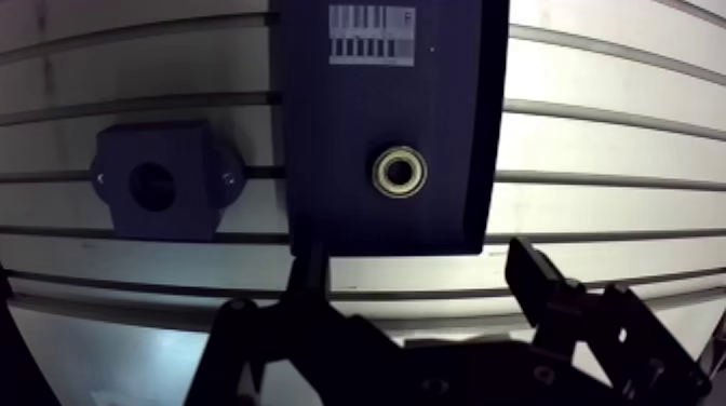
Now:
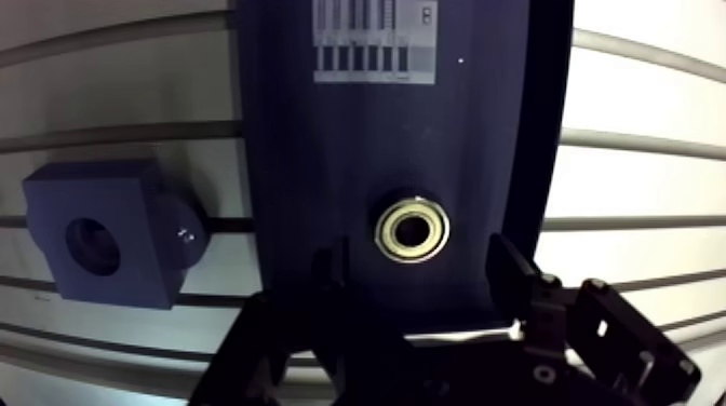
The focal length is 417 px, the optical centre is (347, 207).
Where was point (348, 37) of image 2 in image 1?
[353, 32]
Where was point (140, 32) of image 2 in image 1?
[200, 26]
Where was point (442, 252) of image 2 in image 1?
[422, 189]
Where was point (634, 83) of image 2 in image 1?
[571, 66]
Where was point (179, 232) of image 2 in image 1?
[223, 176]
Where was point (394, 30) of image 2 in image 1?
[385, 28]
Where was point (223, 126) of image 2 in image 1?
[260, 96]
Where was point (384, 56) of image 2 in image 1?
[378, 46]
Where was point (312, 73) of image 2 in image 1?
[328, 58]
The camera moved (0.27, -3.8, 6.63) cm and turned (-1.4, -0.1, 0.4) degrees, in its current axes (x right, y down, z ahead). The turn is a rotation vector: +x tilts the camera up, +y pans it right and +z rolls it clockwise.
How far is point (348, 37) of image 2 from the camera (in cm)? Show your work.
Match in image 1: (353, 32)
Lens distortion: too large to triangulate
Depth by eye ≈ 15.7 cm
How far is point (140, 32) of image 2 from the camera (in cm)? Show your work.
Match in image 1: (200, 26)
Lens distortion: too large to triangulate
Depth by eye ≈ 16.1 cm
